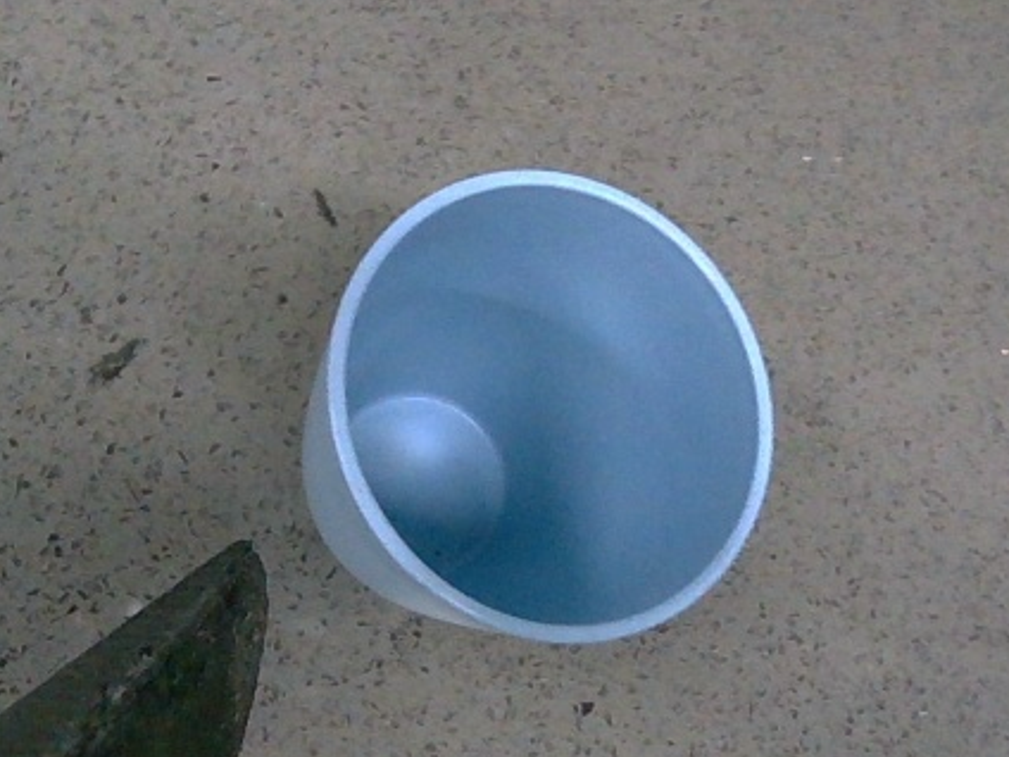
Check whether the blue cup near (539, 424) measures more than 4 inches from side to side. True or false?
Answer:
False
depth from camera for the blue cup near (539, 424)
Tell me briefly.
Answer:
That's 9 inches.
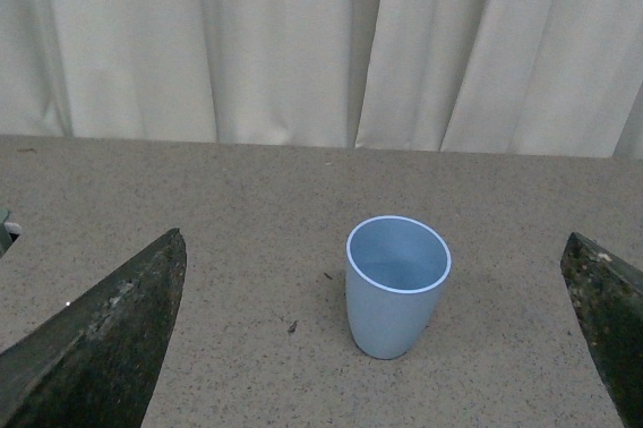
depth from camera for the blue cup near (399, 257)
Tell me briefly.
Answer:
That's 16 inches.
